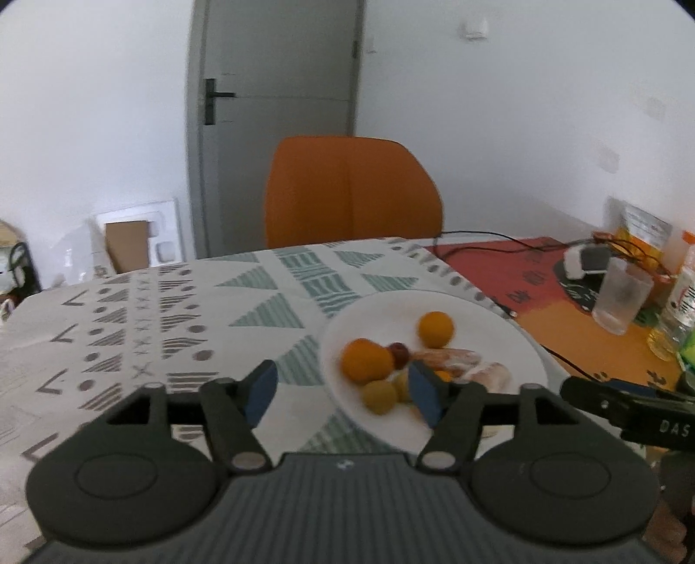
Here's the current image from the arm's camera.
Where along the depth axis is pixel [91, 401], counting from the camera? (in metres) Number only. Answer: 0.209
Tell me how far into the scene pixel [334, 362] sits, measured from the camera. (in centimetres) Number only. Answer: 25.5
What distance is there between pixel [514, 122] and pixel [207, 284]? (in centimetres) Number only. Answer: 92.8
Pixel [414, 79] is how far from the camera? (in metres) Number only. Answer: 1.119
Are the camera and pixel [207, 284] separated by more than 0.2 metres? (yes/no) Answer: yes
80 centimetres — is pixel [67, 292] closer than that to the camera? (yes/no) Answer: yes
